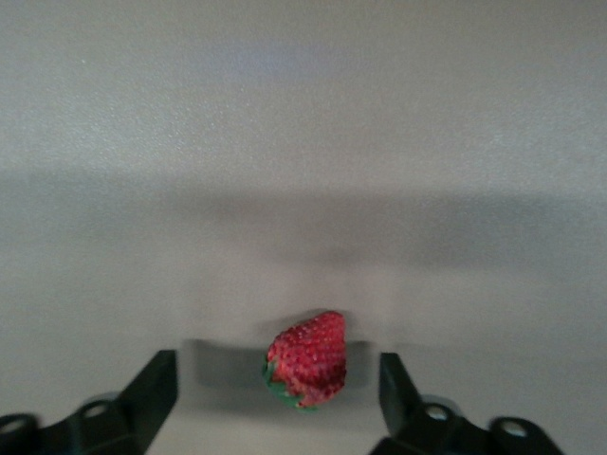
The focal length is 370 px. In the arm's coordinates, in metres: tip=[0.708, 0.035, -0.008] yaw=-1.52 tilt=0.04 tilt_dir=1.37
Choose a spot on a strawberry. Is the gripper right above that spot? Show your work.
Strawberry: at (306, 359)
Where the gripper would land: (281, 362)
Error right in the image ≈ 0.013 m
Error up in the image ≈ 0.016 m
Image right, in the arm's axes = (cos(yaw), sin(yaw)) = (cos(-1.52), sin(-1.52)) = (0.051, -0.999)
Image up, in the arm's axes = (-sin(yaw), cos(yaw)) = (0.999, 0.051)
Move = error right × image right + error up × image up = 0.013 × (0.051, -0.999) + 0.016 × (0.999, 0.051) = (0.017, -0.012) m
New position = tip + move = (0.708, 0.035) + (0.017, -0.012) = (0.725, 0.023) m
Length of the move = √(0.017² + (-0.012)²) = 0.021 m
Lined up (within 0.02 m)? 0.021 ≥ 0.02, so no
